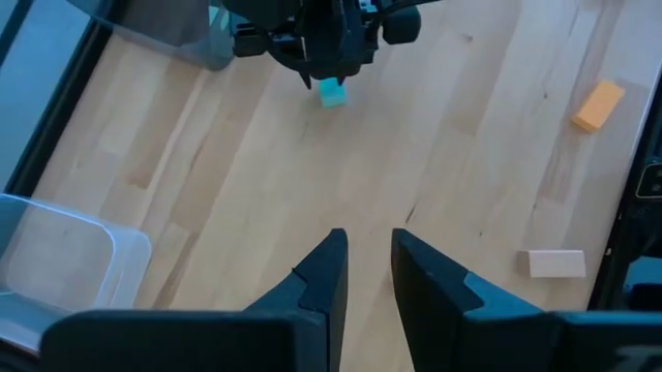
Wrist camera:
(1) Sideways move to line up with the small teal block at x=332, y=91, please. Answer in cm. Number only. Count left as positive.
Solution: 1.3
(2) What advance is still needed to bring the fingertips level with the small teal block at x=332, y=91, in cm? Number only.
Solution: 34.1
